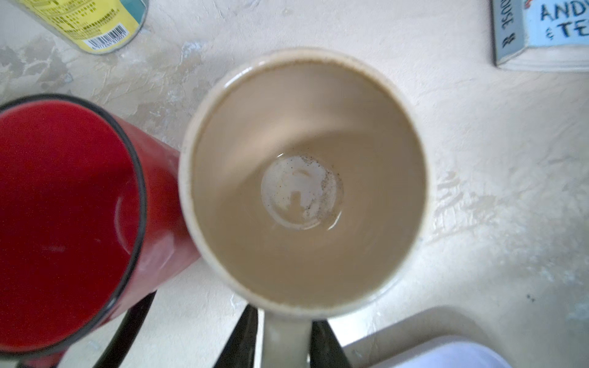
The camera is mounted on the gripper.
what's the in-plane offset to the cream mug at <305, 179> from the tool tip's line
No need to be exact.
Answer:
0.02 m to the right and 0.02 m up in the end effector's frame.
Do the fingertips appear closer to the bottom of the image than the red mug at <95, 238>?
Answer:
Yes.
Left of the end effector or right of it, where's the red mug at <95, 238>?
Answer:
Left!
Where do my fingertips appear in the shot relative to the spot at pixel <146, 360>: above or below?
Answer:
In the shot, the fingertips are above the spot at pixel <146, 360>.
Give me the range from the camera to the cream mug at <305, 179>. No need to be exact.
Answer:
About 0.14 m.
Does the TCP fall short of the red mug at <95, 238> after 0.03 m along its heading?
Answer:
yes
